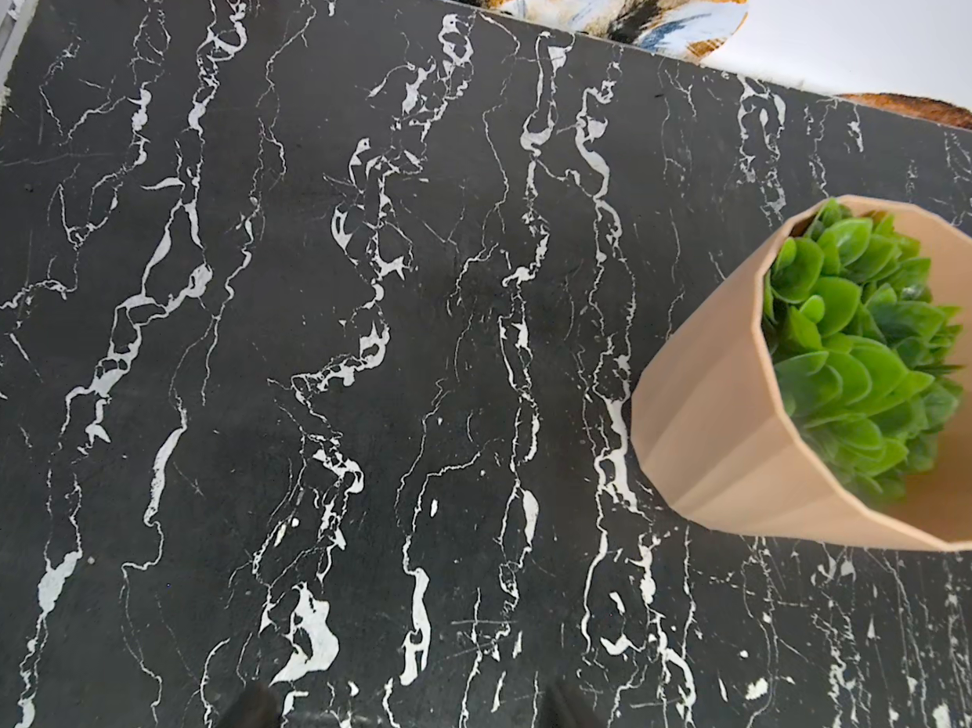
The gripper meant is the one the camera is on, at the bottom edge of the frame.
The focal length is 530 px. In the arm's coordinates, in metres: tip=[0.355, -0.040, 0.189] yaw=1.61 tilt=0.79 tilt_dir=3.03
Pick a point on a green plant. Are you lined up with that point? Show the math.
Green plant: pixel (861, 338)
Spot straight below the gripper: (360, 638)
Error right in the picture: about 0.172 m
Error up in the picture: about 0.101 m
Picture right, in the arm's axes = (cos(yaw), sin(yaw)) = (cos(1.61), sin(1.61)) = (-0.039, 0.999)
Picture up, in the arm's axes = (-sin(yaw), cos(yaw)) = (-0.999, -0.039)
Move = error right * picture right + error up * picture up = 0.172 * (-0.039, 0.999) + 0.101 * (-0.999, -0.039) = (-0.108, 0.168) m
Goal = tip + move = (0.355, -0.040) + (-0.108, 0.168) = (0.247, 0.128) m
Distance to move = sqrt((-0.108)^2 + 0.168^2) = 0.200 m
Lined up (within 0.02 m)? 0.200 >= 0.02, so no
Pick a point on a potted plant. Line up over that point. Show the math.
Potted plant: pixel (944, 481)
Spot straight below the gripper: (360, 638)
Error right in the picture: about 0.239 m
Error up in the picture: about 0.061 m
Picture right, in the arm's axes = (cos(yaw), sin(yaw)) = (cos(1.61), sin(1.61)) = (-0.039, 0.999)
Picture up, in the arm's axes = (-sin(yaw), cos(yaw)) = (-0.999, -0.039)
Move = error right * picture right + error up * picture up = 0.239 * (-0.039, 0.999) + 0.061 * (-0.999, -0.039) = (-0.070, 0.236) m
Goal = tip + move = (0.355, -0.040) + (-0.070, 0.236) = (0.285, 0.196) m
Distance to move = sqrt((-0.070)^2 + 0.236^2) = 0.246 m
Already lined up (within 0.02 m)? 0.246 >= 0.02, so no
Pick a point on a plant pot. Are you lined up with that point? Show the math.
Plant pot: pixel (731, 466)
Spot straight below the gripper: (360, 638)
Error right in the picture: about 0.147 m
Error up in the picture: about 0.066 m
Picture right, in the arm's axes = (cos(yaw), sin(yaw)) = (cos(1.61), sin(1.61)) = (-0.039, 0.999)
Picture up, in the arm's axes = (-sin(yaw), cos(yaw)) = (-0.999, -0.039)
Move = error right * picture right + error up * picture up = 0.147 * (-0.039, 0.999) + 0.066 * (-0.999, -0.039) = (-0.072, 0.144) m
Goal = tip + move = (0.355, -0.040) + (-0.072, 0.144) = (0.283, 0.104) m
Distance to move = sqrt((-0.072)^2 + 0.144^2) = 0.161 m
Lined up (within 0.02 m)? 0.161 >= 0.02, so no
